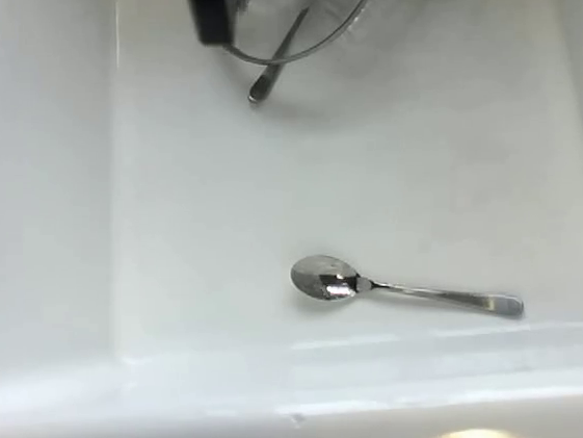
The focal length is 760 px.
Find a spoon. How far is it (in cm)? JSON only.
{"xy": [403, 290], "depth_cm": 30.8}
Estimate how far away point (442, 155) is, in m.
0.327
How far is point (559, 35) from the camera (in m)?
0.332
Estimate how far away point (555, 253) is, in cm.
30.6
